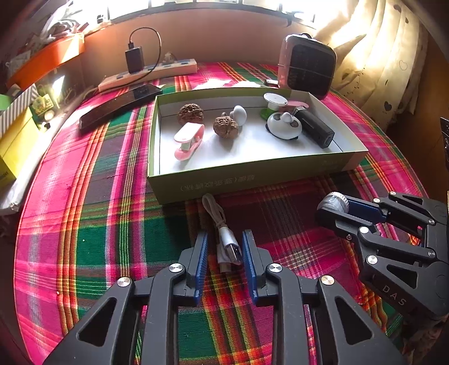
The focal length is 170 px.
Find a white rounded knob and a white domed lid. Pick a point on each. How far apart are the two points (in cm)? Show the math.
White rounded knob: at (239, 114), depth ~ 19.0 cm
White domed lid: at (283, 126), depth ~ 19.3 cm
Difference in the image plane ~ 5.6 cm
Depth difference = 19.3 - 19.0 = 0.3 cm
Distance = sqrt(difference in the image plane**2 + depth difference**2) = sqrt(5.6**2 + 0.3**2) = 5.6 cm
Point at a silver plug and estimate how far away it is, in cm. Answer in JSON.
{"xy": [224, 241], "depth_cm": 11.4}
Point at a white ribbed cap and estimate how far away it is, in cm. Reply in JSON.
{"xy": [333, 202], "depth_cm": 12.4}
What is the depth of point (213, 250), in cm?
12.4
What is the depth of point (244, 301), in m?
0.102
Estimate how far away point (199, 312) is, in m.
0.096
